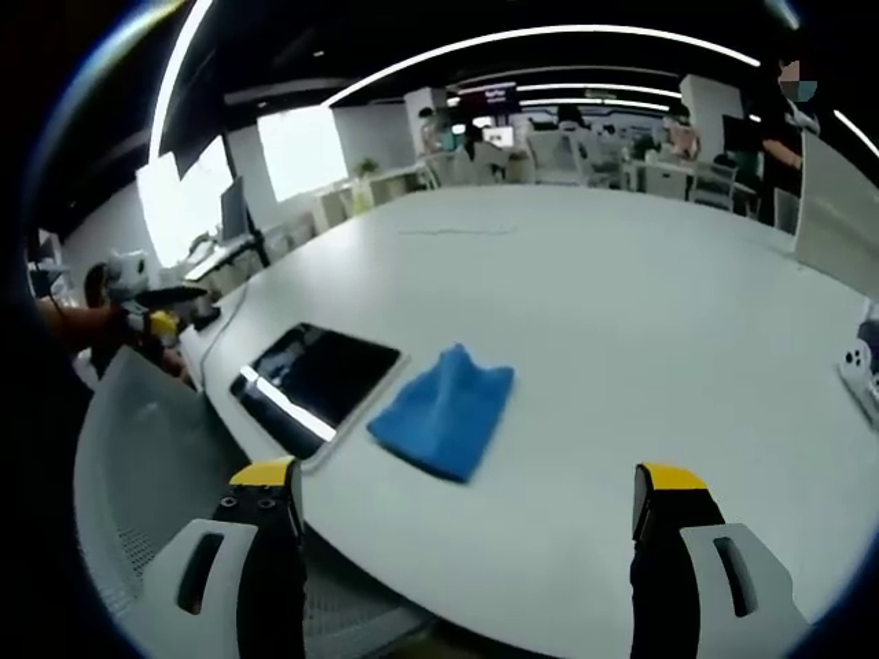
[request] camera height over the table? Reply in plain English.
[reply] The camera is 0.192 meters above the table.
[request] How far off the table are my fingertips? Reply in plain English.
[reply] The fingertips are 0.070 meters off the table.
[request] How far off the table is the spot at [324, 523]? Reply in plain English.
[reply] Measured up from the table, the spot at [324, 523] is at 0.000 meters.
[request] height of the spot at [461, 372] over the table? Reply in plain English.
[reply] The spot at [461, 372] is 0.015 meters above the table.
